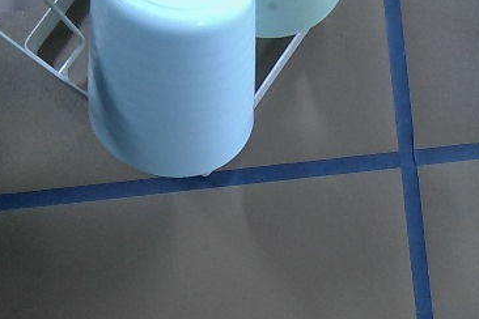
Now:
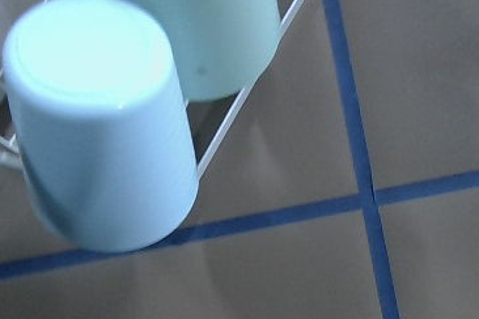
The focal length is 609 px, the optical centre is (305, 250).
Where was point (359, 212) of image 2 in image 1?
[397, 170]
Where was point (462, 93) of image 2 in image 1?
out of view
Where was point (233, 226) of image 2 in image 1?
[273, 173]
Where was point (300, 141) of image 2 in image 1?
[345, 95]
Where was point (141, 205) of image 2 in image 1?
[206, 130]
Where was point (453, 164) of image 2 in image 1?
out of view
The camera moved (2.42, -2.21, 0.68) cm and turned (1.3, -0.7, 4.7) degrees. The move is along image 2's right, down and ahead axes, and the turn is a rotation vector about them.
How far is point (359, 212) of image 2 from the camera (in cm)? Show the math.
Match in image 1: (397, 170)
Lens distortion: small
Corrected for the turn = (397, 170) rotated by (-1.3, 0.7, -4.7) degrees = (398, 176)
Shift in x = 398 − 359 = 39 px
Pixels from centre = 398 − 305 = 93 px
Depth = (focal length × move right − pixels from centre × move ahead) / shift = (609 × 2.42 − 93 × 0.68) / 39 = (1473.78 − 63.24) / 39 = 1410.54 / 39 = 36.2 cm
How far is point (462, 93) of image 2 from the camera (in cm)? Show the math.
Match in image 1: out of view, so can't triangulate
Estimated depth ≈ 36.3 cm
